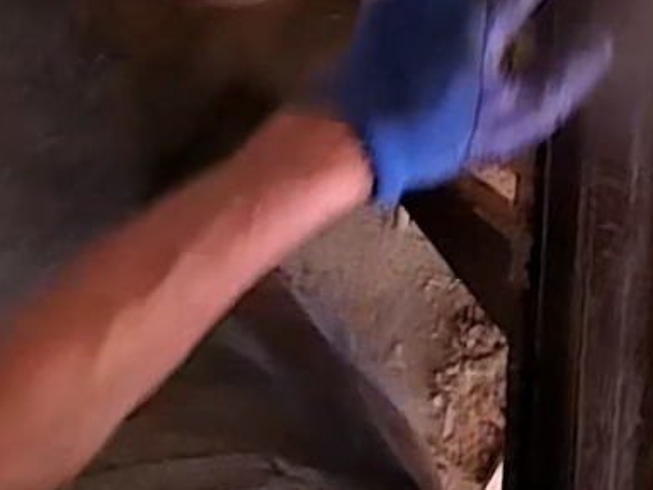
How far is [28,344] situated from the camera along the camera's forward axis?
1.276 ft

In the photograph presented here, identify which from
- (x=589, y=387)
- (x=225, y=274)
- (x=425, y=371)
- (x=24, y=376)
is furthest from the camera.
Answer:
(x=425, y=371)

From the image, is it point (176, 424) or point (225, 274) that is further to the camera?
point (176, 424)

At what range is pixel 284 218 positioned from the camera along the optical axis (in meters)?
0.422

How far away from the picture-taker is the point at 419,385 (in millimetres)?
1478

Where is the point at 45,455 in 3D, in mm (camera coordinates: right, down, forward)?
(-117, 86, 406)

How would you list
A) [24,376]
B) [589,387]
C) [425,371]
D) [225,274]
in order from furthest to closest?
[425,371] > [589,387] > [225,274] > [24,376]

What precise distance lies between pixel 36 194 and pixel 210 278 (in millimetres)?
993

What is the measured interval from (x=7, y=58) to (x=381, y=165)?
100.2cm

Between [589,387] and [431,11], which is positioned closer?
[431,11]

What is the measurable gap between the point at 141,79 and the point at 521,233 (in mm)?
767

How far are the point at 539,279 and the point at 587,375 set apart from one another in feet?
0.381

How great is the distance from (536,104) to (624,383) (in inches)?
6.99

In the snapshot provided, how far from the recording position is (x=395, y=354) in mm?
1466

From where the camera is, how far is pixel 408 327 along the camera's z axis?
4.788 ft

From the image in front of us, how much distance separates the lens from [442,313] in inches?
57.36

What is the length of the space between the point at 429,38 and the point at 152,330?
174 millimetres

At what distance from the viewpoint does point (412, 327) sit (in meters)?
1.459

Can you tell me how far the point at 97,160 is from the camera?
1336 millimetres

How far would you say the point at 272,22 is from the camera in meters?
1.302

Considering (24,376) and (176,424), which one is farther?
(176,424)

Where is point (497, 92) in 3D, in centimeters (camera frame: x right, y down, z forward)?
(7.4, -6.6, 41.6)

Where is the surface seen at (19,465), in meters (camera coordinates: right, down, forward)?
(-0.125, 0.089, 0.398)
